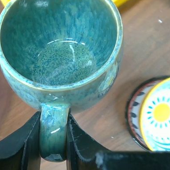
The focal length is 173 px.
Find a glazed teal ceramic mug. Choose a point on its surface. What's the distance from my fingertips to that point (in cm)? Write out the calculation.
Where the fingertips would meet: pixel (54, 116), depth ~ 14.8 cm
Glazed teal ceramic mug: pixel (59, 38), depth ~ 18.1 cm
Ahead = object depth - fingertip depth = 18.1 - 14.8 = 3.3 cm
Right of the fingertips ~ 0.4 cm
Down from the fingertips ~ -7.7 cm
Straight-line distance = sqrt(ahead**2 + right**2 + down**2) = sqrt(3.3**2 + 0.4**2 + (-7.7)**2) = 8.4 cm
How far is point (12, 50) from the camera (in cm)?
14.5
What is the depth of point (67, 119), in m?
0.12
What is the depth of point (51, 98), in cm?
11.4
